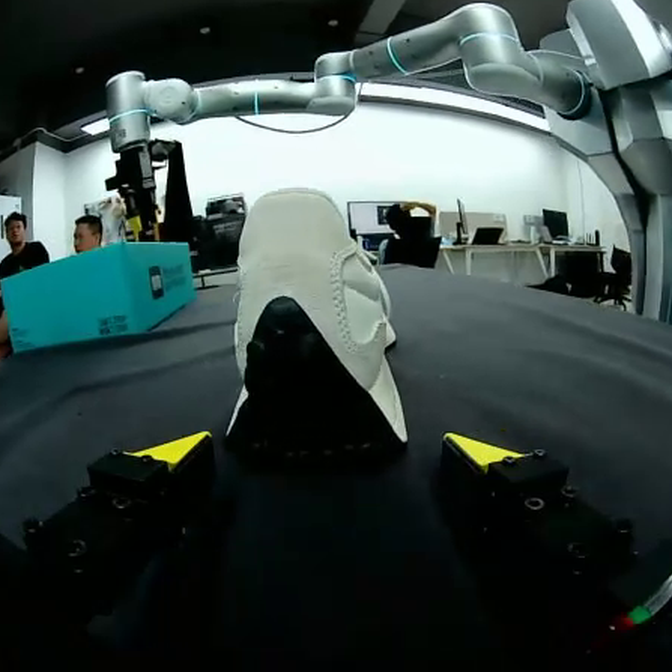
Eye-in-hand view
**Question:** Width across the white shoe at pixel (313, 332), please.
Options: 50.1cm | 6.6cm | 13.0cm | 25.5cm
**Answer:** 6.6cm

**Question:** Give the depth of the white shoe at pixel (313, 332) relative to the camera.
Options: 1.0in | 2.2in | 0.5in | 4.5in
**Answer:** 4.5in

